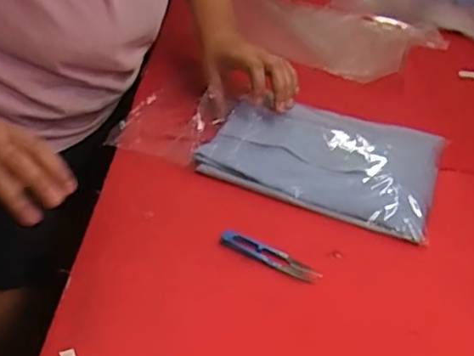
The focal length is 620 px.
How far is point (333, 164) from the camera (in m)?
0.72
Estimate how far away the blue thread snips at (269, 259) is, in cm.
61.6
